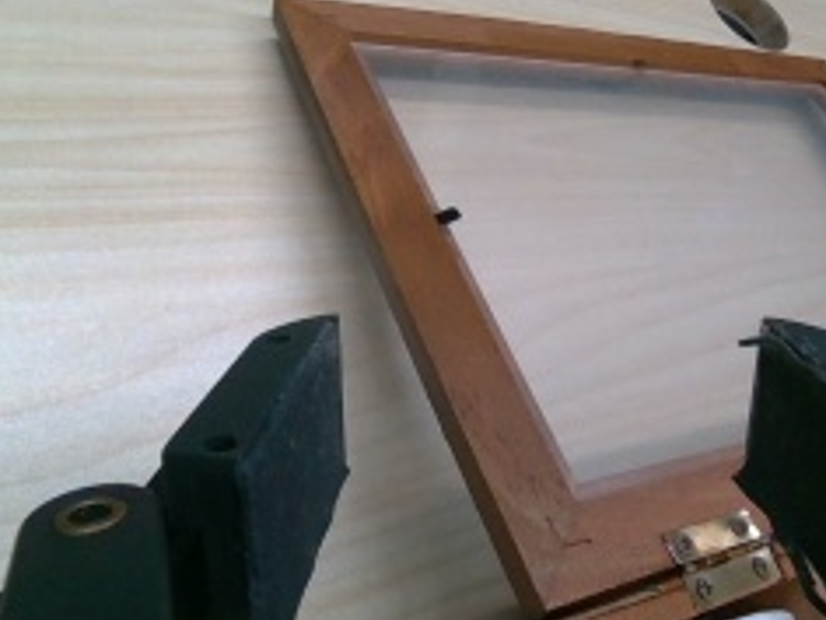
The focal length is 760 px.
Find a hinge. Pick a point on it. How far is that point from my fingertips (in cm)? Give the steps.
Where the fingertips would meet: pixel (551, 387), depth ≈ 11.4 cm
Hinge: pixel (719, 548), depth ≈ 15.3 cm
Ahead = object depth − fingertip depth = 15.3 − 11.4 = 3.9 cm
Right of the fingertips ≈ 3.7 cm
Down from the fingertips ≈ 3.5 cm
Distance = √(ahead² + right² + down²) = √(3.9² + 3.7² + 3.5²) = 6.4 cm
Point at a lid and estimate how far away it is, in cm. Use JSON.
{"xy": [628, 190], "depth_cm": 27.5}
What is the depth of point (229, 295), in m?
0.191
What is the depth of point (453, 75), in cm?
26.3
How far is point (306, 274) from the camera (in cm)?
20.3
